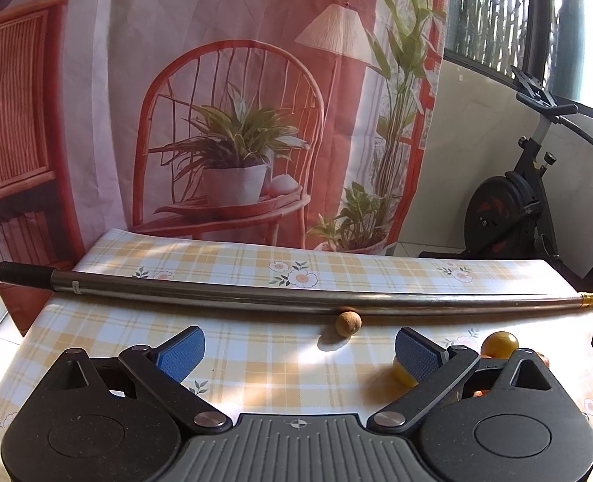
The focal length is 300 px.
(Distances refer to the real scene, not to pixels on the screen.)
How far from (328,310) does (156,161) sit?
38.5 centimetres

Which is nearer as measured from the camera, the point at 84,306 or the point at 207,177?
the point at 84,306

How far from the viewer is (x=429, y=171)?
1.342m

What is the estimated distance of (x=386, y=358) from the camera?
0.287 metres

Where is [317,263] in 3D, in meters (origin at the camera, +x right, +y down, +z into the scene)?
(0.030, 0.031, 0.436)

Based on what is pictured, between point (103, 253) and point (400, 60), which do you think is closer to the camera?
point (103, 253)

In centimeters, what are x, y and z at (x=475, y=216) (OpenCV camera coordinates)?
(86.1, -12.6, 128.4)

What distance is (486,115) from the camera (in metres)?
1.216

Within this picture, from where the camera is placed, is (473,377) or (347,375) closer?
(473,377)

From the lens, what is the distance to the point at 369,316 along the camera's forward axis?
0.332 metres

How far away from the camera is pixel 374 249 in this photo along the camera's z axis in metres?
1.018

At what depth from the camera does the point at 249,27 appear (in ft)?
1.462

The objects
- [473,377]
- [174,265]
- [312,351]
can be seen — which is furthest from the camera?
[174,265]

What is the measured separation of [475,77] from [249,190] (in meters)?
1.296

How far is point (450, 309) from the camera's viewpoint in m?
0.340

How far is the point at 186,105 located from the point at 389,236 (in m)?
0.823

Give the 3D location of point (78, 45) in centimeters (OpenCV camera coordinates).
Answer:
(-32.2, -29.6, 29.2)

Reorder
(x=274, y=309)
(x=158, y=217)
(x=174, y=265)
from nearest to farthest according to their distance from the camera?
1. (x=274, y=309)
2. (x=174, y=265)
3. (x=158, y=217)

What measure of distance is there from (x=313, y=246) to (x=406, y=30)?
2.258ft

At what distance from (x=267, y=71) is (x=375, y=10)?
0.348 metres

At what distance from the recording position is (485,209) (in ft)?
4.007

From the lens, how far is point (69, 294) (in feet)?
0.982

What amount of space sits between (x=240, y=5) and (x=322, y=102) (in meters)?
0.288
